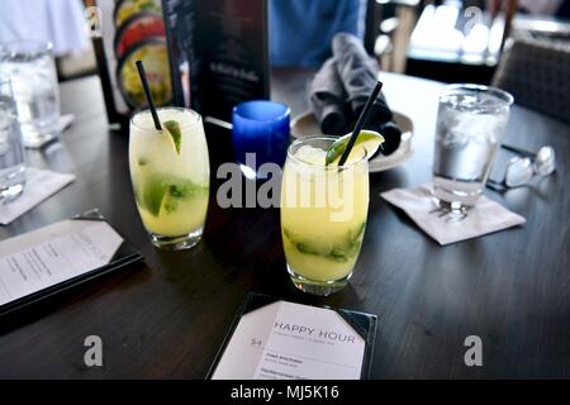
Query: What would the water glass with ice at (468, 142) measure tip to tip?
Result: 138 mm.
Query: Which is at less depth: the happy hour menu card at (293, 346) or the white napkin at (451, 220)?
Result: The happy hour menu card.
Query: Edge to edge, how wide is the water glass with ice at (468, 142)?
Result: 69 mm.
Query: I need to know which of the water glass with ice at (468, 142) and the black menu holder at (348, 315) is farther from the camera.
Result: The water glass with ice.
